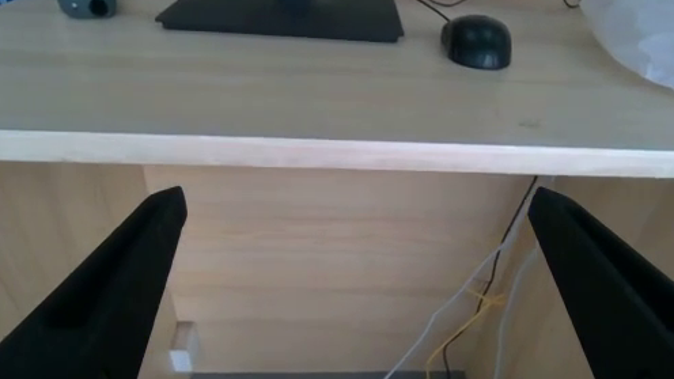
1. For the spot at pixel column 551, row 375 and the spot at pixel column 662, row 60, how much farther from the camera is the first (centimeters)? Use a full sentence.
Taking the spot at pixel column 662, row 60 as the reference, the spot at pixel column 551, row 375 is farther away by 42 cm.
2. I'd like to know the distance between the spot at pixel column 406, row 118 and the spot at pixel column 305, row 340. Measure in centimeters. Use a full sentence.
The direct distance between the spot at pixel column 406, row 118 and the spot at pixel column 305, row 340 works out to 86 cm.
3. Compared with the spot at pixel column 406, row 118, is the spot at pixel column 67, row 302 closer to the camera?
yes
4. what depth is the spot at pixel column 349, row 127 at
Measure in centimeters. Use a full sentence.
The picture puts the spot at pixel column 349, row 127 at a depth of 26 cm.
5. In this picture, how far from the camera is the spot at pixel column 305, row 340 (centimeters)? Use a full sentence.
The spot at pixel column 305, row 340 is at a depth of 103 cm.
